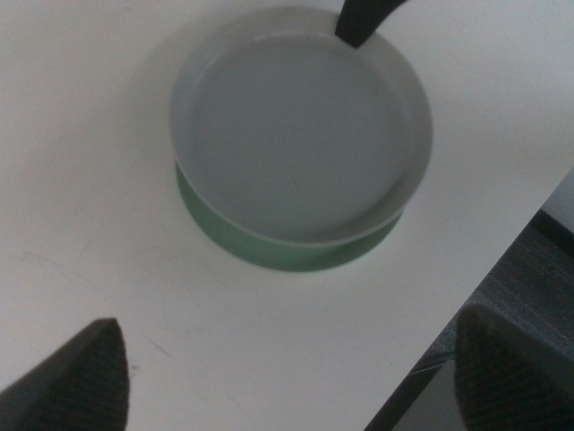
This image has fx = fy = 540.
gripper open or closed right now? Open, fingers wide apart
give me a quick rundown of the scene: The camera looks down at a pale, lightly scuffed surface with a grey dish on or just above something green. A black object touches the dish's rim at the top of the view, and two blurry dark gripper fingers show in the lower corners. The surface's edge runs diagonally on the right, with a darker area beyond it.
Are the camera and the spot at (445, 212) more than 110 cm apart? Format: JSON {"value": false}
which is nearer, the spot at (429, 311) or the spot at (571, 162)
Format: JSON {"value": "spot at (429, 311)"}
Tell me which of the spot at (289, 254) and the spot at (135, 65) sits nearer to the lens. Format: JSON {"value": "spot at (289, 254)"}
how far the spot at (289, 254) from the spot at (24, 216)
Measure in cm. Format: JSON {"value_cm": 20.0}
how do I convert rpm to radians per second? Multiply the rpm by 2π and divide by 60, which is about 0.1047 rad/s per rpm.
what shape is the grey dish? Round, with a raised rim
